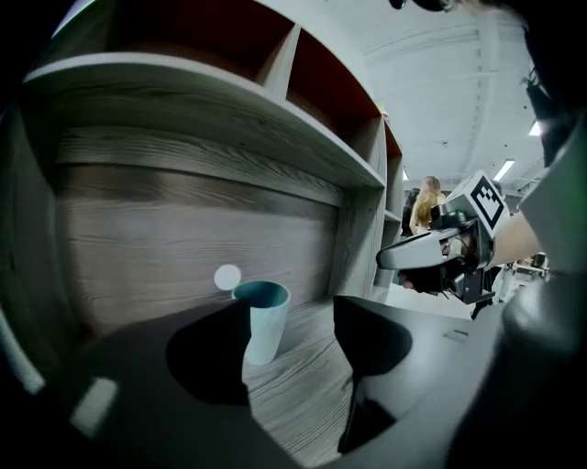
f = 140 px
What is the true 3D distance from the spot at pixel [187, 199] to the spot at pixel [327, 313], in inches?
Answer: approximately 15 in
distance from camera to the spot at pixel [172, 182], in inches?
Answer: approximately 6 in
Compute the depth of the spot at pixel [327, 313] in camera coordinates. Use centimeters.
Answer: approximately 32 cm
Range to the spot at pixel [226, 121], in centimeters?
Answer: approximately 13 cm
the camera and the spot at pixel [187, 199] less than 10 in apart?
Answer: yep
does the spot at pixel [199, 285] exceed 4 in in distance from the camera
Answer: yep
